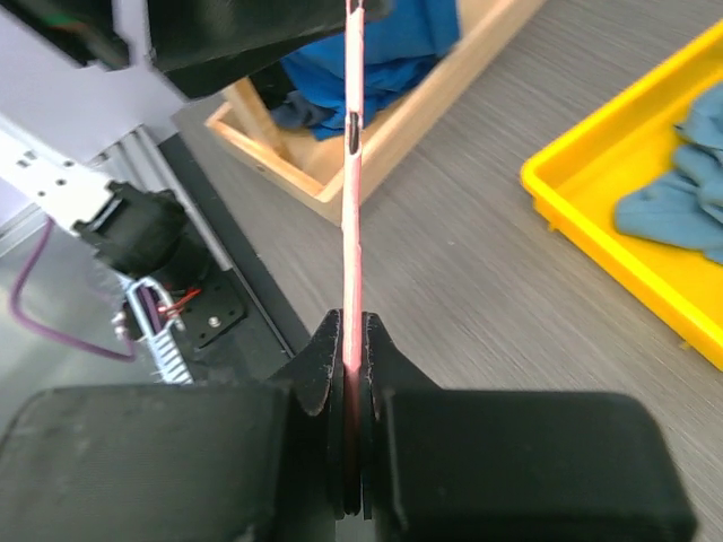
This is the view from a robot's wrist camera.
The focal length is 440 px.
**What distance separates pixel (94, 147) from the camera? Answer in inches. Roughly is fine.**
27 inches or so.

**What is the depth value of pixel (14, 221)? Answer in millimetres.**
Looks like 667 millimetres.

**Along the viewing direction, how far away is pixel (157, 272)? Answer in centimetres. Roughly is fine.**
About 46 centimetres.

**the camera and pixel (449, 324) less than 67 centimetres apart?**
yes

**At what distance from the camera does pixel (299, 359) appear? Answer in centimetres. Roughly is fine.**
It's 10 centimetres away.

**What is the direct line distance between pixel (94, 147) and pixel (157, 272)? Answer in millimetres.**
That's roughly 355 millimetres.

